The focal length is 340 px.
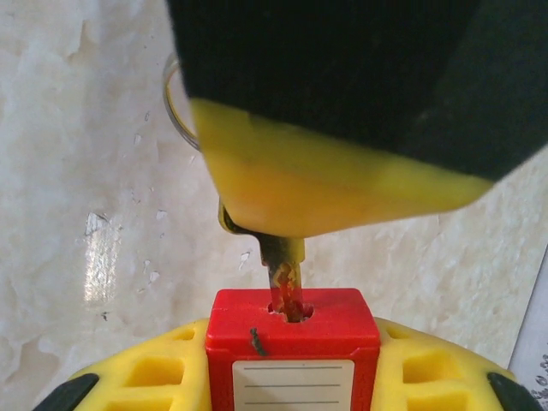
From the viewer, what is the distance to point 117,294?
24.3 cm

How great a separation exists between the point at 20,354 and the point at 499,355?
0.61 meters

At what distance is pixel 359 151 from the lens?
0.112ft

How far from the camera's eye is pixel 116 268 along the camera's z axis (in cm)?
23.9

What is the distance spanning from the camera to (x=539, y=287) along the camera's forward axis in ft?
1.68

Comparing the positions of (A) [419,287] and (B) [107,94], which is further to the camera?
(A) [419,287]

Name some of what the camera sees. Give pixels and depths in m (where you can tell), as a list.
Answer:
- small red padlock (291, 341): 0.070 m
- key ring (174, 110)

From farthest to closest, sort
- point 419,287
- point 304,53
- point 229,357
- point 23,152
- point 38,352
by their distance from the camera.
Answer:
point 419,287, point 38,352, point 23,152, point 229,357, point 304,53

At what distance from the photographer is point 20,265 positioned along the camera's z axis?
21.2cm

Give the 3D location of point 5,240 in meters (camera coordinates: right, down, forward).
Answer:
(-0.166, 0.019, 0.206)

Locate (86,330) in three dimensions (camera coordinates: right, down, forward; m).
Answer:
(-0.135, 0.087, 0.239)

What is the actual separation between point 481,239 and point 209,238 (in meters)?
0.35

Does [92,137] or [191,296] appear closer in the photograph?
[92,137]

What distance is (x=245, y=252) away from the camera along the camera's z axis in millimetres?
281

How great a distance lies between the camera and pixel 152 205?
0.24m

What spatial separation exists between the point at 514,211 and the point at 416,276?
181 millimetres

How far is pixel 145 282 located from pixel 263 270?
0.10 metres

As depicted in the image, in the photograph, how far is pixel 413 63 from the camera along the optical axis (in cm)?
2.8
